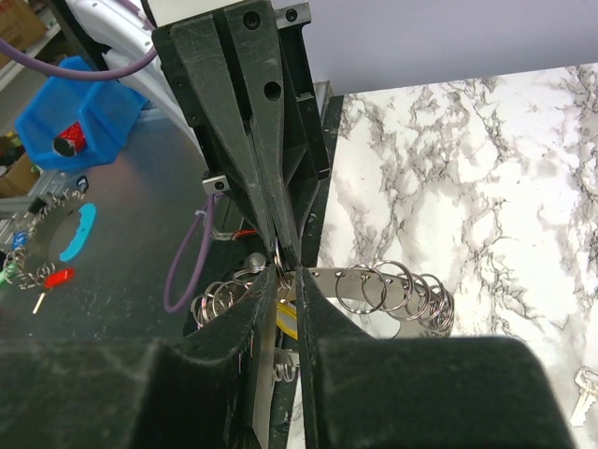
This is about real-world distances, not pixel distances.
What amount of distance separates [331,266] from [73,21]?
0.40 metres

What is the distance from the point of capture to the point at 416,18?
549 millimetres

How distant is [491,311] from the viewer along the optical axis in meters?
0.37

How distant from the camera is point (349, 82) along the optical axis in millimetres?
654

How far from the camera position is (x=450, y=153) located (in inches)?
19.59

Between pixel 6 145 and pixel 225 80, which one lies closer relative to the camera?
pixel 225 80

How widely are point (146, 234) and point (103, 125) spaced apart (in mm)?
257

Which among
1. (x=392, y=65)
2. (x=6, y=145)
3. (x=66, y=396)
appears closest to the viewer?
(x=66, y=396)

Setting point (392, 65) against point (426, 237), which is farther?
point (392, 65)

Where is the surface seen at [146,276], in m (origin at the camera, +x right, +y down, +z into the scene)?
(-0.220, 0.071, 0.517)

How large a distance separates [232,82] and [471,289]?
329 mm

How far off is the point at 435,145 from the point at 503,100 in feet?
0.41

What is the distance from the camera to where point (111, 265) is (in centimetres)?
54.8

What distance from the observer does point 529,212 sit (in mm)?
417

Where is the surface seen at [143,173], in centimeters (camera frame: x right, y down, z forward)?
(-28.5, -9.5, 65.8)

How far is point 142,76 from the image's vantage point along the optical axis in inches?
16.04

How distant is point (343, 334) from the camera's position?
0.08m
